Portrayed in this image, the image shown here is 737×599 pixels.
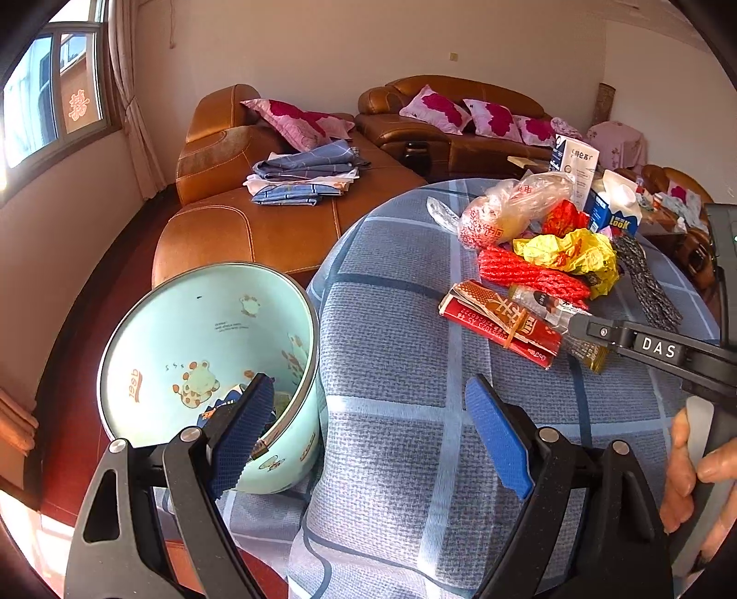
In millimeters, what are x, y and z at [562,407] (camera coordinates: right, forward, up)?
(131, 150, -71)

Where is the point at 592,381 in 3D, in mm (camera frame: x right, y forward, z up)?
(170, 161, -60)

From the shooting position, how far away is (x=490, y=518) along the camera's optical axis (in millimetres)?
99

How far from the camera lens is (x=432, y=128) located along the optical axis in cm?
158.5

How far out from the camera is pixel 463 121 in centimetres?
180.1

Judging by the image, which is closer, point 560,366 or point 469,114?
point 560,366

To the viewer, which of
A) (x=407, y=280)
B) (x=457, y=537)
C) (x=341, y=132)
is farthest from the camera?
(x=341, y=132)

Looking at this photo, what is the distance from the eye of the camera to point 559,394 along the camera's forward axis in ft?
0.52

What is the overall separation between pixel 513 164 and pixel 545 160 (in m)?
0.88

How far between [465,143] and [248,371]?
188.7 centimetres

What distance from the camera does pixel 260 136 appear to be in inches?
40.46

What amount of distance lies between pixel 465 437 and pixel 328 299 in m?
0.14

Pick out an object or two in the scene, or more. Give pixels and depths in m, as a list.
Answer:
- mint waste bin (138, 341): 0.221 m

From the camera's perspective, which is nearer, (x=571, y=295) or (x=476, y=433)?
(x=476, y=433)

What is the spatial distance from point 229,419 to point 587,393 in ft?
0.72

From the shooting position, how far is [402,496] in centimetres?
11.4

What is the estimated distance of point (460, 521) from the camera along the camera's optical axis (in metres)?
0.10

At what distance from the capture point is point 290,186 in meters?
0.80
